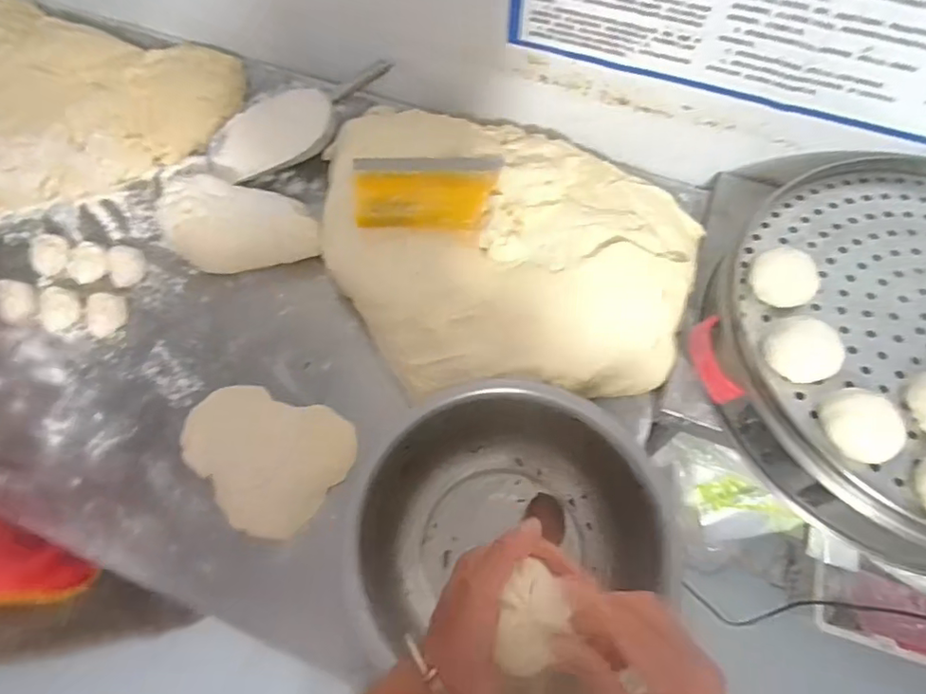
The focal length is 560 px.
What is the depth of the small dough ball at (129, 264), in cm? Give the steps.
Opposite edges: (123, 245), (123, 288)
Physical size: about 6.0 cm
Size in the image = 288 - 245 = 43 px
Depth = focal length * physical size / size in the image = 560 * 6.0 / 43 = 78.1 cm
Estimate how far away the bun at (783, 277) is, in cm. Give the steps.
Opposite edges: (748, 277), (820, 277)
Physical size: about 8.1 cm
Size in the image = 820 - 748 = 72 px
Depth = focal length * physical size / size in the image = 560 * 8.1 / 72 = 63.0 cm
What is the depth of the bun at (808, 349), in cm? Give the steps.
Opposite edges: (761, 350), (845, 350)
Physical size: about 8.8 cm
Size in the image = 845 - 761 = 84 px
Depth = focal length * physical size / size in the image = 560 * 8.8 / 84 = 58.7 cm
